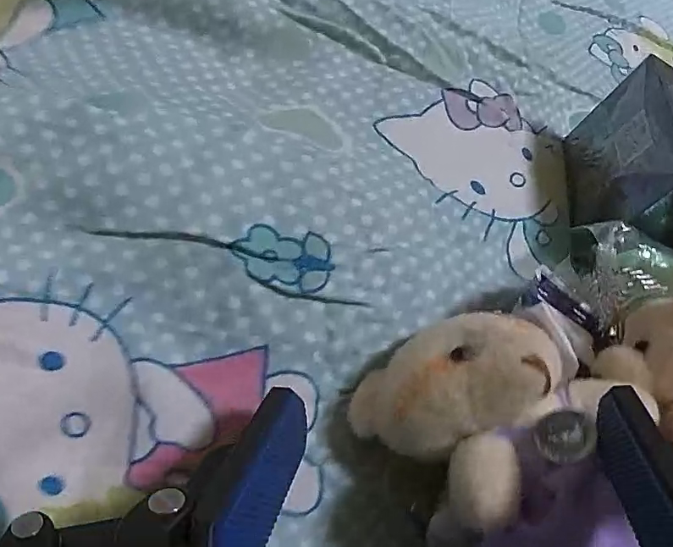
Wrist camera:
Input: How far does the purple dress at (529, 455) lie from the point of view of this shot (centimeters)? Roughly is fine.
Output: The purple dress at (529, 455) sits 11 centimetres from the camera.
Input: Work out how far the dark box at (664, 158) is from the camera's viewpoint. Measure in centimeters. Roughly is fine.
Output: The distance between the lens and the dark box at (664, 158) is 16 centimetres.
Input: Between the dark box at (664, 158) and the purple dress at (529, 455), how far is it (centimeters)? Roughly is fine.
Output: The 3D distance between the purple dress at (529, 455) and the dark box at (664, 158) comes to 13 centimetres.
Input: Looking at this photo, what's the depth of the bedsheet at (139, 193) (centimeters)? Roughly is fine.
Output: The depth of the bedsheet at (139, 193) is 14 centimetres.
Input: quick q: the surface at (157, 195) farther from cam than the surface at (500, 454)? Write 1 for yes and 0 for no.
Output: 1
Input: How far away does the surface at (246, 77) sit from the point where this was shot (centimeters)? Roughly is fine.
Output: In camera coordinates, the surface at (246, 77) has a depth of 17 centimetres.
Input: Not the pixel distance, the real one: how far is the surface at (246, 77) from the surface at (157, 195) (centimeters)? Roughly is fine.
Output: As the crow flies, the surface at (246, 77) to the surface at (157, 195) is 6 centimetres.
